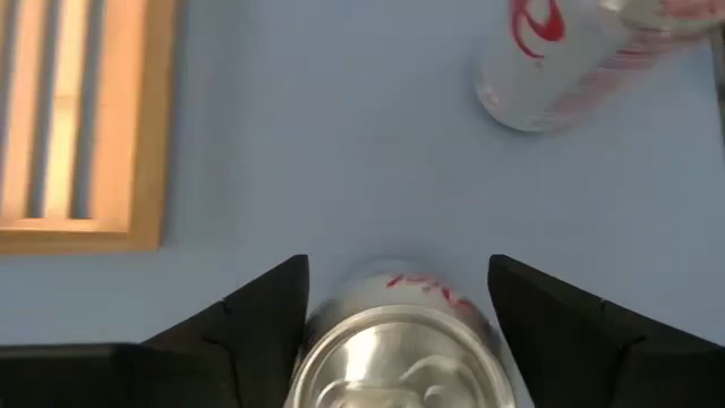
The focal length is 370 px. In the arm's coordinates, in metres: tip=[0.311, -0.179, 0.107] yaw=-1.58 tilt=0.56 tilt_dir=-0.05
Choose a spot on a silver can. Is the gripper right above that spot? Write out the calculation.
Silver can: at (395, 357)
Where the gripper would land: (381, 278)
Offset right in the picture ≈ -0.004 m
Offset up in the picture ≈ -0.021 m
Picture right, in the arm's axes = (cos(yaw), sin(yaw)) = (cos(-1.58), sin(-1.58)) = (-0.009, -1.000)
Picture up, in the arm's axes = (-sin(yaw), cos(yaw)) = (1.000, -0.009)
Move = offset right · picture right + offset up · picture up = -0.004 · (-0.009, -1.000) + (-0.021) · (1.000, -0.009) = (-0.021, 0.004) m
New position = tip + move = (0.311, -0.179) + (-0.021, 0.004) = (0.290, -0.175) m
Length of the move = √((-0.021)² + 0.004²) = 0.021 m
Lined up (within 0.02 m)? 0.021 ≥ 0.02, so no
